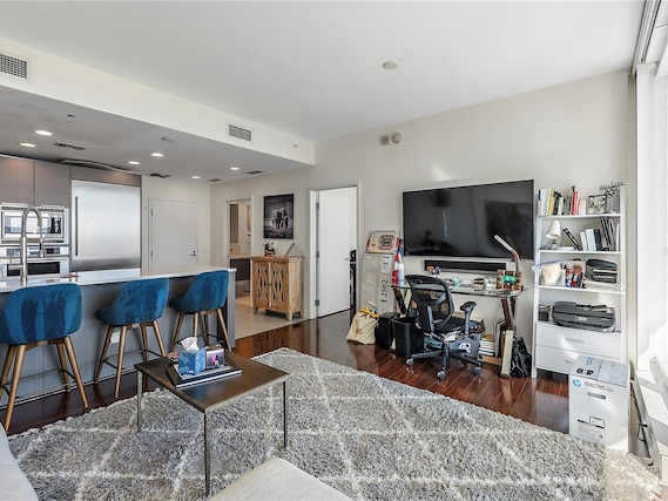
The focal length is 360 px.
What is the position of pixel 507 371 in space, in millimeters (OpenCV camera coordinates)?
(1545, 1077, 3224)

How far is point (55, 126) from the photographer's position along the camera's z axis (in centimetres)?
343

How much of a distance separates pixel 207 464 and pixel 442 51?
123 inches

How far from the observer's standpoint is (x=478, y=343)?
3.62 metres

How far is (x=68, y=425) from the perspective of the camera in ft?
7.41

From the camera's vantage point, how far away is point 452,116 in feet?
13.4

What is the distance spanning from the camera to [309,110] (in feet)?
13.3

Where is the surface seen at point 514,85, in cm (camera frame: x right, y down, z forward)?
(172, -158, 345)

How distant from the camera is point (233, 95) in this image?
142 inches

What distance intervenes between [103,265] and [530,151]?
18.5 feet

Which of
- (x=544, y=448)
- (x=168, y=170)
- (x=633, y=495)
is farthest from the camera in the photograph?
(x=168, y=170)

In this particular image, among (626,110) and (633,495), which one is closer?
(633,495)

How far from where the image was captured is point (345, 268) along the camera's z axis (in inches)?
246

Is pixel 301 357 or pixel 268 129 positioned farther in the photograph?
pixel 268 129

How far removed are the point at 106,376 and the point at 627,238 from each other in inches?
182

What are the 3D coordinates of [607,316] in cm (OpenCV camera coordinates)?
(224, 54, 297)

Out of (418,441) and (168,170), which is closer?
(418,441)

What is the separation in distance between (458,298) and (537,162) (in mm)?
1618

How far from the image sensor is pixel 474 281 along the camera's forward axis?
3840 mm

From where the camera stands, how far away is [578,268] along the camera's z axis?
3.29m

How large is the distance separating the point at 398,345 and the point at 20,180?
5.00 meters

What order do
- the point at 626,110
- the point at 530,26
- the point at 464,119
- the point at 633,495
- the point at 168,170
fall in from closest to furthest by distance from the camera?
the point at 633,495, the point at 530,26, the point at 626,110, the point at 464,119, the point at 168,170

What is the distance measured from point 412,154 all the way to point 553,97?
1.50 m
